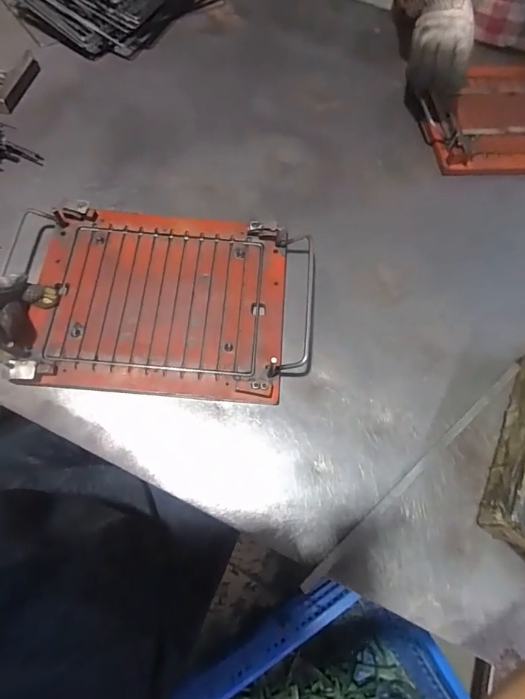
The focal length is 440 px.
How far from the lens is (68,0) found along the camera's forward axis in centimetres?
68.2

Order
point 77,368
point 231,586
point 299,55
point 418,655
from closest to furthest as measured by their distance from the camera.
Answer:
point 77,368, point 299,55, point 418,655, point 231,586

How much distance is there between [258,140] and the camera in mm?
659

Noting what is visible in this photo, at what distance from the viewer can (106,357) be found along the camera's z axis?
1.651 ft

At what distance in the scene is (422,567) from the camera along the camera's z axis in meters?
0.457

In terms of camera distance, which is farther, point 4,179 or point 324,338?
point 4,179

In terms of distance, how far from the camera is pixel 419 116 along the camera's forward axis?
2.339 feet

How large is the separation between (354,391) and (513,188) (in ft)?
1.390

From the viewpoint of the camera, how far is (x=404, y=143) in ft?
2.241

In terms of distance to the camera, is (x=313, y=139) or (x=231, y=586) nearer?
(x=313, y=139)

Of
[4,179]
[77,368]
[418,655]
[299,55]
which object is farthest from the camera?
[418,655]

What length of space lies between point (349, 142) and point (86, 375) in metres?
0.514

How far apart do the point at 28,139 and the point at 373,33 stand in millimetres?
649

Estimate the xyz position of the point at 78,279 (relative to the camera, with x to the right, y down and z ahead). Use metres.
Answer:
(-0.230, -0.088, 0.539)

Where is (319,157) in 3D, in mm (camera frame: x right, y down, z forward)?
(87, -292, 653)

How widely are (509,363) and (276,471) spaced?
0.315 m

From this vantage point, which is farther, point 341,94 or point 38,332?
point 341,94

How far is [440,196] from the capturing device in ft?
2.113

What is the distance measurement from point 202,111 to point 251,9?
0.311 meters

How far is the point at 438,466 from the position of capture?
19.30 inches

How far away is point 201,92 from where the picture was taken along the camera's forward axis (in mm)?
689

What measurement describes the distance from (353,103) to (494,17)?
330 millimetres

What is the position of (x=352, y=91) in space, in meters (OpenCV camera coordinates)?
(0.148, -0.427, 0.706)
